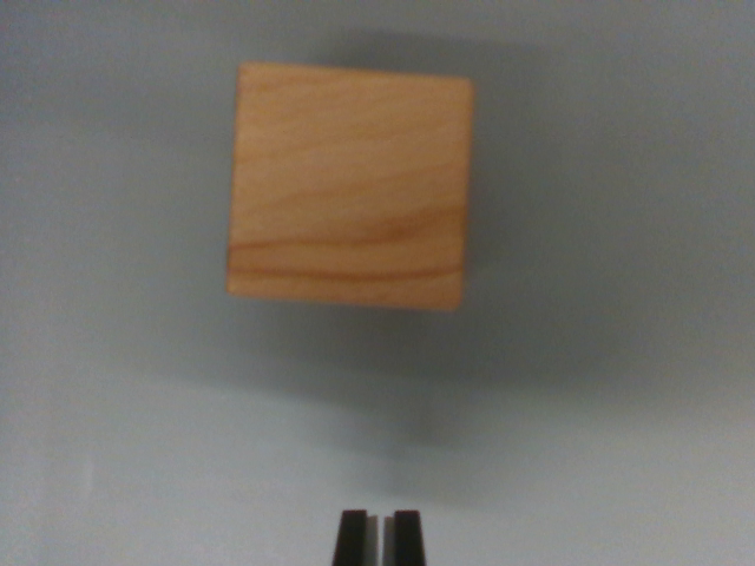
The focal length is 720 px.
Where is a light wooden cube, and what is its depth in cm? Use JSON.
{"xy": [350, 185], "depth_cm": 13.4}
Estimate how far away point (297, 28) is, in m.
0.176
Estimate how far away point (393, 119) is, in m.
0.134
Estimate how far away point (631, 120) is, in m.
0.178
